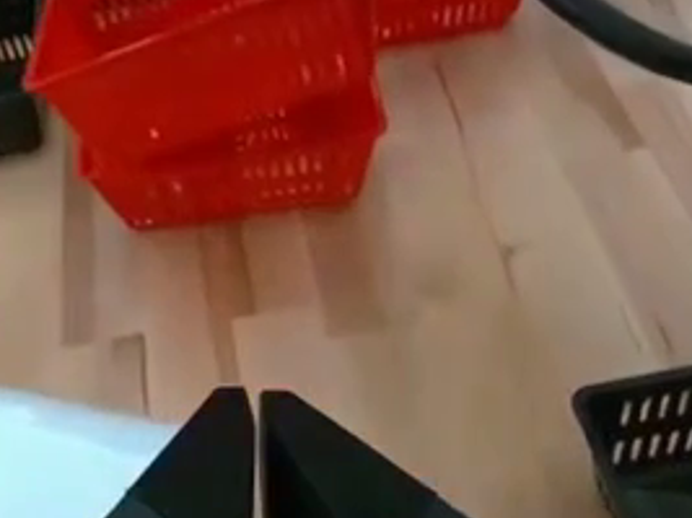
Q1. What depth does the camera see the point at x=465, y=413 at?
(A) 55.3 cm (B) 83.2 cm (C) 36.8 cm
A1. C

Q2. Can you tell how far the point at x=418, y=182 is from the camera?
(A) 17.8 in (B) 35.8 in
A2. A

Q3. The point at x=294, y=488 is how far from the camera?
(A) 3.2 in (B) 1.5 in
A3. A

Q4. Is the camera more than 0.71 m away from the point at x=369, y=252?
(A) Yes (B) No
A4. B

